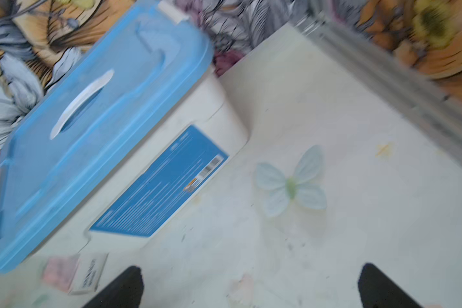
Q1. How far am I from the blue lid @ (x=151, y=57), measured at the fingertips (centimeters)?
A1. Approx. 22.0 centimeters

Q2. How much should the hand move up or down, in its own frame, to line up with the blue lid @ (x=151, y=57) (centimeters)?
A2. Up by 6.7 centimeters

